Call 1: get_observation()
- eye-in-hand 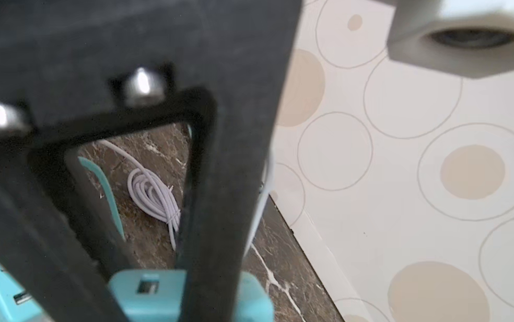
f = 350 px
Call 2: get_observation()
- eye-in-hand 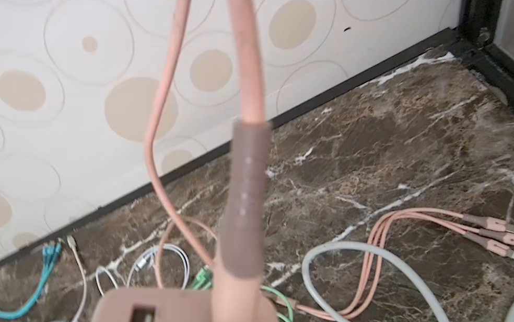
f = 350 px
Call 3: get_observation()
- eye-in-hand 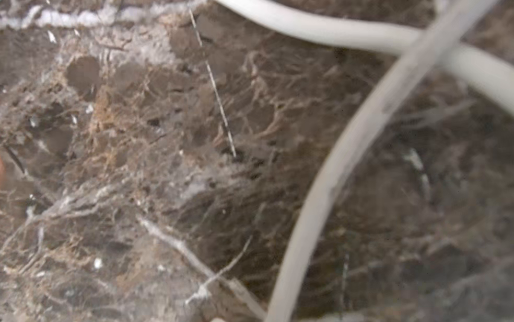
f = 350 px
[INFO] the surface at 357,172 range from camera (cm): 11.4
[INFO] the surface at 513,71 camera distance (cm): 10.6
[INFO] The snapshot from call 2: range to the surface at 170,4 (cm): 41.0
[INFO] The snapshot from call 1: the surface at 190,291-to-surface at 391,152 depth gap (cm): 44.6
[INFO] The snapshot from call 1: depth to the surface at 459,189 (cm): 47.0
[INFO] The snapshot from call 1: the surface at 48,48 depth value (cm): 3.9
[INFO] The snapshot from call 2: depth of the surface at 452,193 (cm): 39.3
